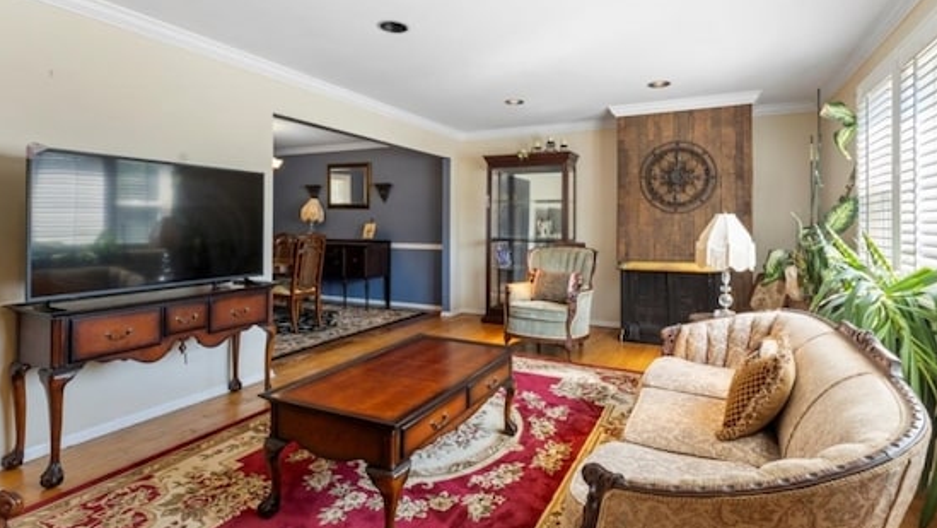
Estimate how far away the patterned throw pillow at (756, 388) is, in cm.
174.1
